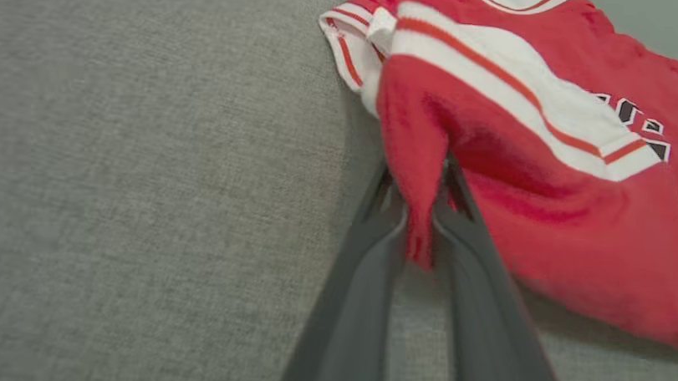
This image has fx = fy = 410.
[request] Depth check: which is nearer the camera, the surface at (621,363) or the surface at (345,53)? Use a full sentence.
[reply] Of the surface at (621,363) and the surface at (345,53), the one in front from the camera's view is the surface at (621,363).
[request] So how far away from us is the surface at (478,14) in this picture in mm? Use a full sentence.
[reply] The surface at (478,14) is at a depth of 221 millimeters.
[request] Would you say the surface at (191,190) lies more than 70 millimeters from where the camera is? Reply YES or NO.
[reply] YES
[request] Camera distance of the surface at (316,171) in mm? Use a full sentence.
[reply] Relative to the camera, the surface at (316,171) sits at a depth of 156 millimeters.
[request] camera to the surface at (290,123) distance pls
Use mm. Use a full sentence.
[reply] In camera coordinates, the surface at (290,123) has a depth of 164 millimeters.
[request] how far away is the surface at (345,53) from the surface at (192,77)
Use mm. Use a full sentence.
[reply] The surface at (345,53) lies at a distance from the surface at (192,77) of about 66 millimeters.
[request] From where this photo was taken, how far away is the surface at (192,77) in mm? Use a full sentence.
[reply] The surface at (192,77) lies at roughly 165 millimeters from the camera.
